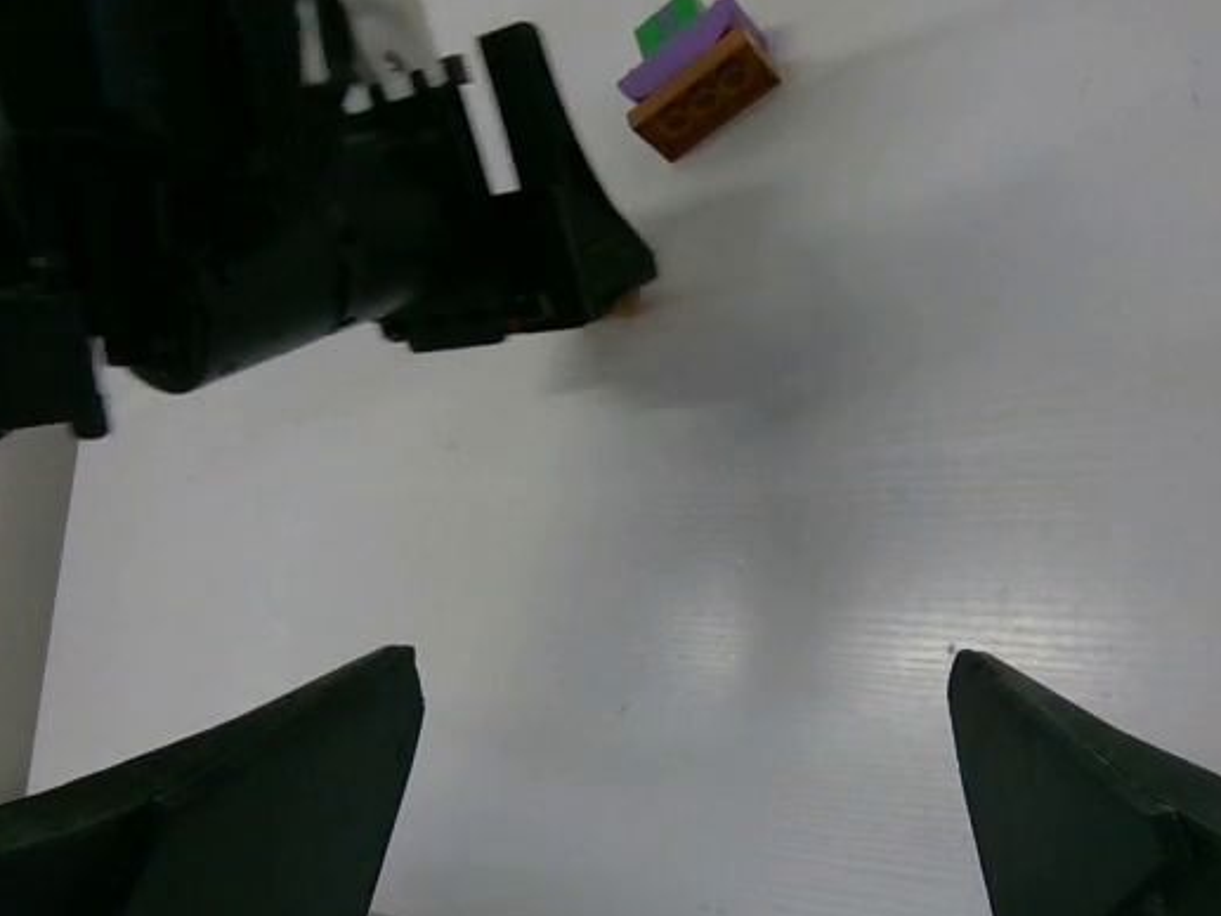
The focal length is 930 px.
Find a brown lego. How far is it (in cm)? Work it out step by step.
Pixel: (735, 74)
Opposite edges: (650, 142), (764, 49)
Apparent size = √((764 − 650)² + (142 − 49)²) = 147 px
Real size ≈ 6.4 cm
Distance from the camera = focal length × real size ÷ apparent size = 930 × 6.4 ÷ 147 = 40.5 cm
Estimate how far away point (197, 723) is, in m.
0.574
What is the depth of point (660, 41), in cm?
40.8
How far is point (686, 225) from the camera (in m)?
0.422
